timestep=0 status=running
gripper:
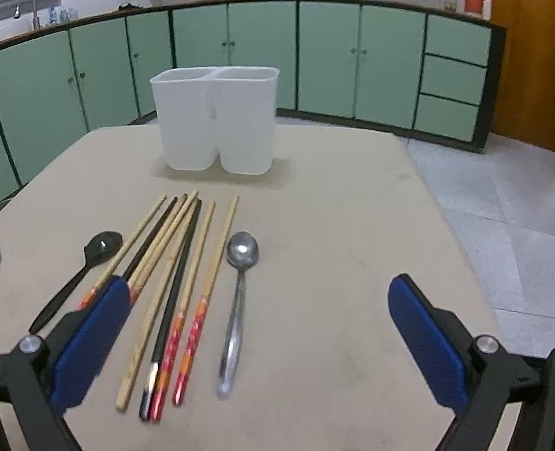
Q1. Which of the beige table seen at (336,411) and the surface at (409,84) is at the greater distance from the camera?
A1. surface at (409,84)

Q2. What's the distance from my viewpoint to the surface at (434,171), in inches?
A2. 56.8

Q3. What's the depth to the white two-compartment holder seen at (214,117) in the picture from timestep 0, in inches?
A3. 14.2

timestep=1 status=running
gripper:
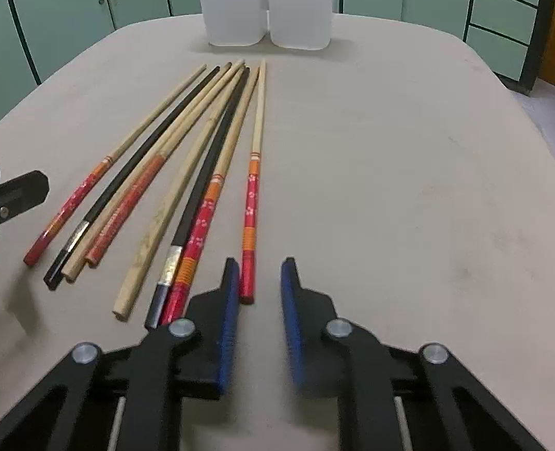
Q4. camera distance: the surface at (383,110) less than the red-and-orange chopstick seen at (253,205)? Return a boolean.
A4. false

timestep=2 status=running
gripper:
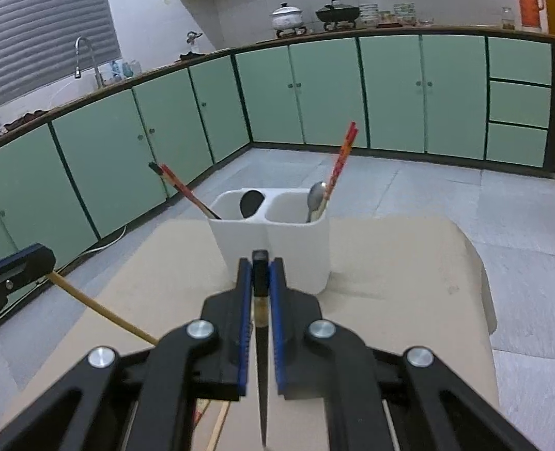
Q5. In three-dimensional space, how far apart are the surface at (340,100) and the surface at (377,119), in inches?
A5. 10.2

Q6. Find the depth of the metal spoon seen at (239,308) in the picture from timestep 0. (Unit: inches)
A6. 9.2

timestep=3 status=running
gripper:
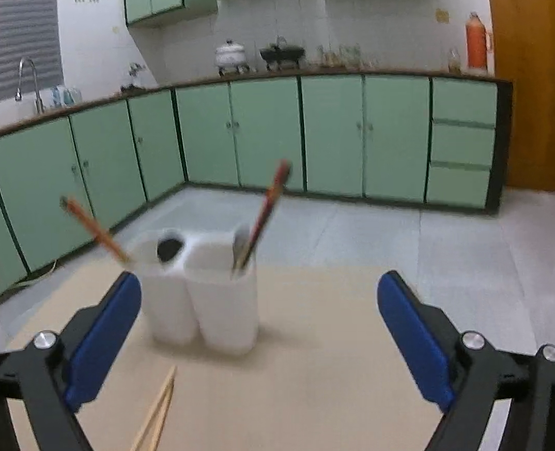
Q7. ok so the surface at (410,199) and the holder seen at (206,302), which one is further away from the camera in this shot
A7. surface at (410,199)

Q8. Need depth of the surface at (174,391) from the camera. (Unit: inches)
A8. 12.2

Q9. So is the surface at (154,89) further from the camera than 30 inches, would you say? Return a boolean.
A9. true

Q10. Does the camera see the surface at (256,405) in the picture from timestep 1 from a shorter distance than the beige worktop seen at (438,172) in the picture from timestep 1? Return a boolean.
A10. true

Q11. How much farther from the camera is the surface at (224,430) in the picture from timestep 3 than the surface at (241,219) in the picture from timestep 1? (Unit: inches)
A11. 4.4

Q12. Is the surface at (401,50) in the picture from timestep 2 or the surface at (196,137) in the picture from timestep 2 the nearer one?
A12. surface at (401,50) in the picture from timestep 2

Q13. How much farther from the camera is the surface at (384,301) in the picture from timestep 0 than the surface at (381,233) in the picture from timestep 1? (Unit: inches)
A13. 3.7

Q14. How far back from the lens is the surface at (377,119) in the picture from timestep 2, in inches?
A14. 69.5

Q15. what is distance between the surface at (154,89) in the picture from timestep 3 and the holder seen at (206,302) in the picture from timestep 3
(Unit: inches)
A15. 78.4

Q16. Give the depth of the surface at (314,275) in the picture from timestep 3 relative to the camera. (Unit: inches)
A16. 19.5

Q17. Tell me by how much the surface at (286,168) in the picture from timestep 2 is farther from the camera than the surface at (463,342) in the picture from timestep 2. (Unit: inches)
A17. 67.4

